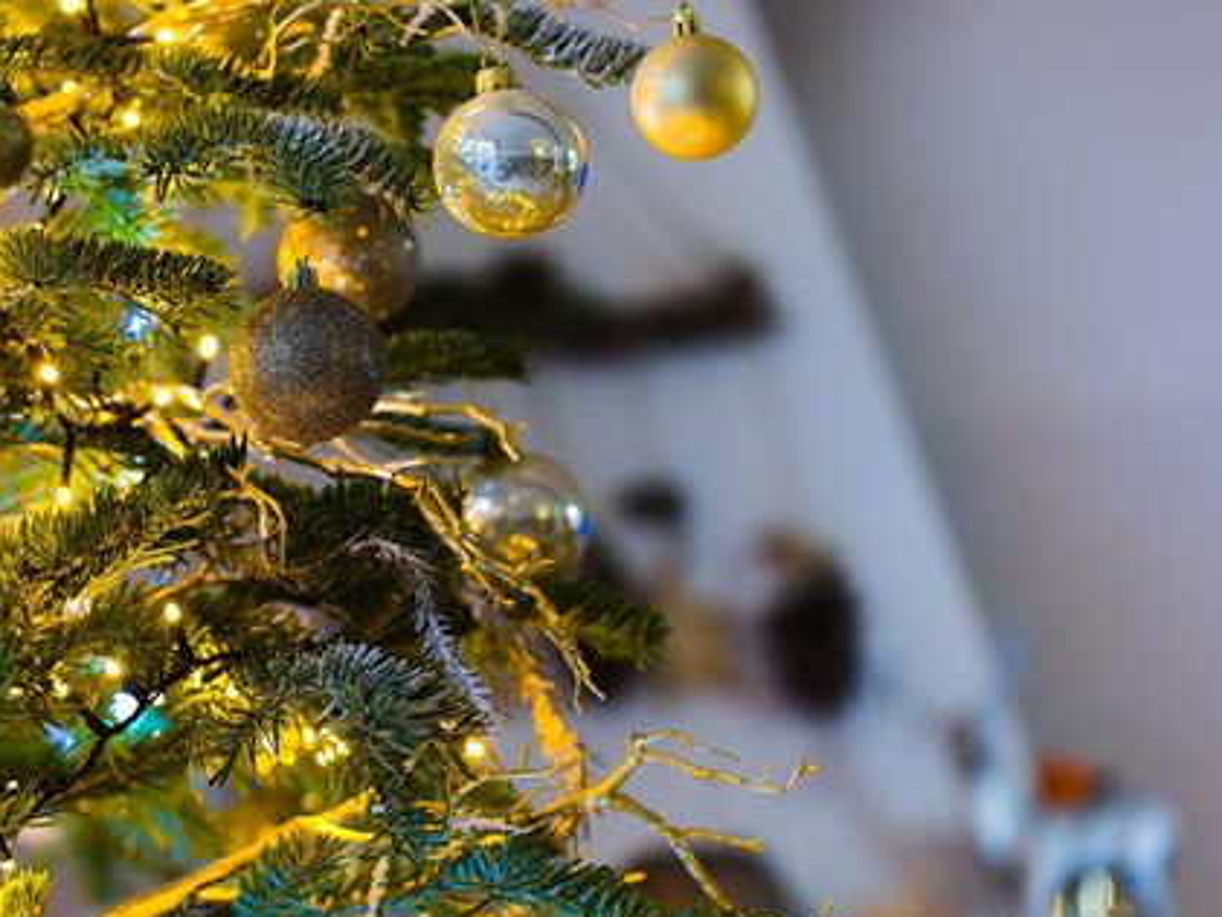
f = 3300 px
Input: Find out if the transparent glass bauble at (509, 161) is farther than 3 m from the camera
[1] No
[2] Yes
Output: 1
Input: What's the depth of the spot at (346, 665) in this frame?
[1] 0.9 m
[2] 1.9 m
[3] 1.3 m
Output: 3
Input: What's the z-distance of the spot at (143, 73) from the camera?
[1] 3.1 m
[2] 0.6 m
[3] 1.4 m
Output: 3
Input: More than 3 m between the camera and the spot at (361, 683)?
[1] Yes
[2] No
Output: 2
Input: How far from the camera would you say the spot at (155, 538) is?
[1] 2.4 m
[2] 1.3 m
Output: 2
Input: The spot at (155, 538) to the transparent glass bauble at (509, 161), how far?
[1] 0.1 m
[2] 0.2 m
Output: 2
